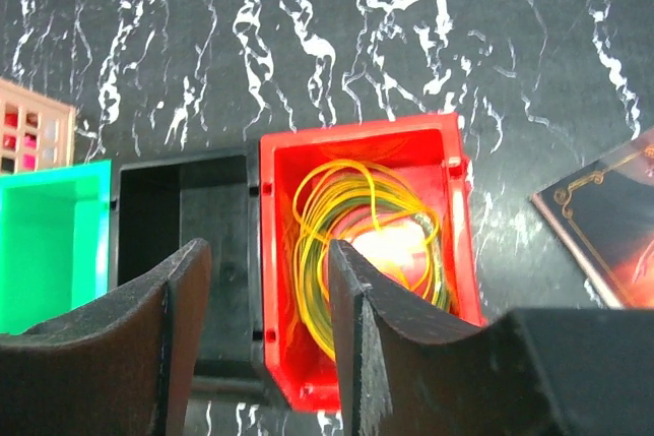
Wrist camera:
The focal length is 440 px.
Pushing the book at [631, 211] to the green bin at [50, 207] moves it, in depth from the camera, farther
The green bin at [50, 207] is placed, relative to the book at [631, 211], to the left in this shot.
